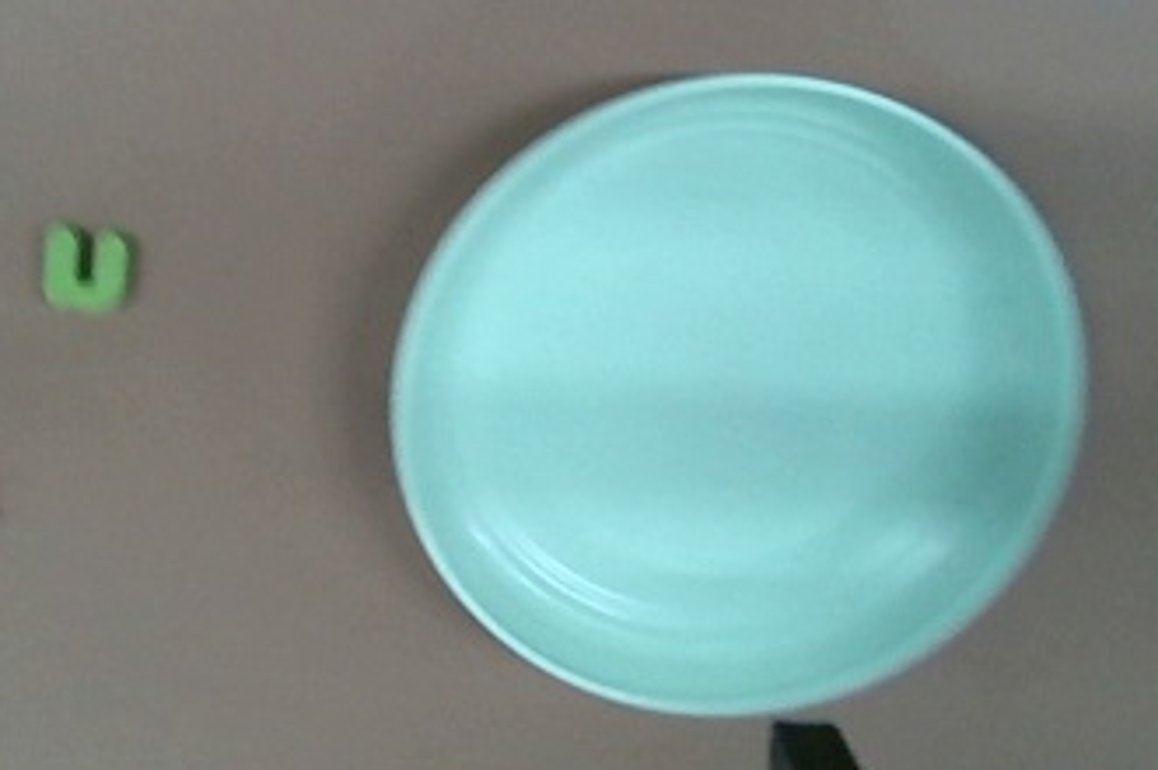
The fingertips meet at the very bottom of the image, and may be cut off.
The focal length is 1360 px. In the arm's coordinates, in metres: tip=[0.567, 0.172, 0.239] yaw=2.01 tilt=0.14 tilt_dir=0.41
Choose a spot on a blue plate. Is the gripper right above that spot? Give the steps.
Blue plate: at (736, 376)
Spot straight below the gripper: (425, 272)
Error right in the picture ≈ 0.092 m
Error up in the picture ≈ -0.041 m
Picture right, in the arm's axes = (cos(yaw), sin(yaw)) = (cos(2.01), sin(2.01)) = (-0.425, 0.905)
Picture up, in the arm's axes = (-sin(yaw), cos(yaw)) = (-0.905, -0.425)
Move = error right * picture right + error up * picture up = 0.092 * (-0.425, 0.905) + (-0.041) * (-0.905, -0.425) = (-0.002, 0.101) m
Goal = tip + move = (0.567, 0.172) + (-0.002, 0.101) = (0.565, 0.273) m
Length of the move = sqrt((-0.002)^2 + 0.101^2) = 0.101 m
Lined up (within 0.02 m)? 0.101 >= 0.02, so no
